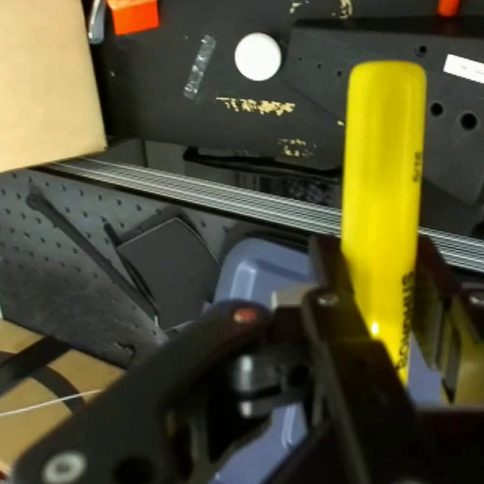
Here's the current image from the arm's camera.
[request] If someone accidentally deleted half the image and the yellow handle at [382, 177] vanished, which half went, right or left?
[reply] right
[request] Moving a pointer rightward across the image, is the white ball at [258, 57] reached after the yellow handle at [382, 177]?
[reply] no
